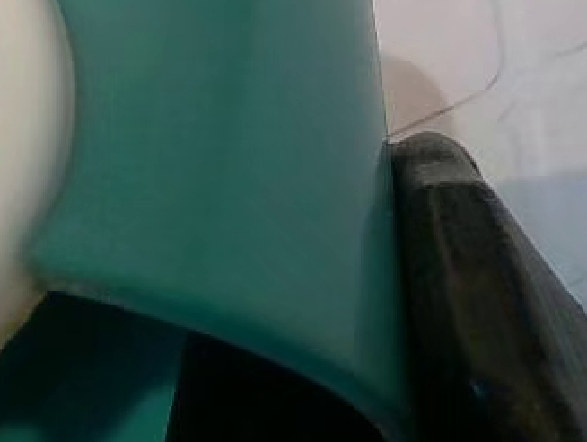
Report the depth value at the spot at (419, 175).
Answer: Approximately 3.0 in.
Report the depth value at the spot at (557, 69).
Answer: Approximately 6.5 in.
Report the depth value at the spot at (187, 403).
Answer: Approximately 2.5 in.
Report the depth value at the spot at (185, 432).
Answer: Approximately 2.5 in.
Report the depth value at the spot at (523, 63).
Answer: Approximately 6.8 in.
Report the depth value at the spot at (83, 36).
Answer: Approximately 2.5 in.
